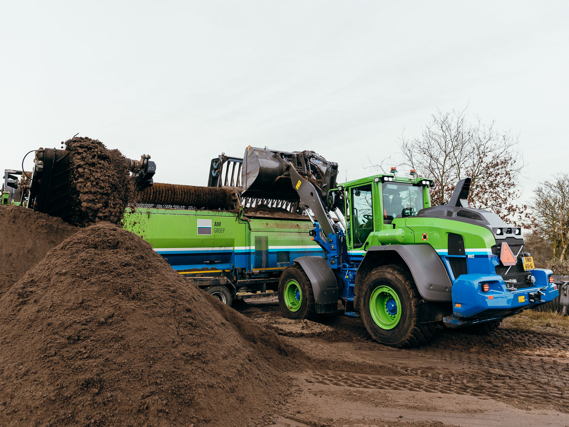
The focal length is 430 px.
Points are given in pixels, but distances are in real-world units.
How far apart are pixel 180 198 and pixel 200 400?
6164mm

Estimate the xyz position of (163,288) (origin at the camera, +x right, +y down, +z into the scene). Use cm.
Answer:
(-114, 71, 409)

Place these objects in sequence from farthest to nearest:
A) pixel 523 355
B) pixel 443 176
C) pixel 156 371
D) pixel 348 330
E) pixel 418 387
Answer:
1. pixel 443 176
2. pixel 348 330
3. pixel 523 355
4. pixel 418 387
5. pixel 156 371

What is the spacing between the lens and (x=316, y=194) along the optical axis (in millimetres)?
8076

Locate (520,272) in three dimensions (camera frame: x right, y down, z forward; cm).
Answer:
(333, 83, 604)

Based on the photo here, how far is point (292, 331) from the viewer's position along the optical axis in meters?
6.82

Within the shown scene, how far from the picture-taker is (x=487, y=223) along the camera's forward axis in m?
5.78

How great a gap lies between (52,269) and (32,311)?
50 centimetres

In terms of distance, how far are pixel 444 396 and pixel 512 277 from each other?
8.33 feet

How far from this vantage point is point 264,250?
9440 mm

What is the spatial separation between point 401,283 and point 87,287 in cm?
398

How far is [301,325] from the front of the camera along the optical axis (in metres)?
7.18

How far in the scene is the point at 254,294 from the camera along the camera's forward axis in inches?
375

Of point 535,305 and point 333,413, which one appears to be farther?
point 535,305

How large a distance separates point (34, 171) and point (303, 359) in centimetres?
395

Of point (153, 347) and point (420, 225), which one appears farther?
point (420, 225)

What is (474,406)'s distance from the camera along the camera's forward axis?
3.83 metres

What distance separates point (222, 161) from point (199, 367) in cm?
709

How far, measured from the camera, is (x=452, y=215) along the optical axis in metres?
6.15

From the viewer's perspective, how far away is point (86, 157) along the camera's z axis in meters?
5.39

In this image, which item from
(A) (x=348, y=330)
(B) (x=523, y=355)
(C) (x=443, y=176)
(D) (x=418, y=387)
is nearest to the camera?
(D) (x=418, y=387)

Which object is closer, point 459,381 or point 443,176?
point 459,381

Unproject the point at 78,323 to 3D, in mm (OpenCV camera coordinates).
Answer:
(-1623, 872, 3450)
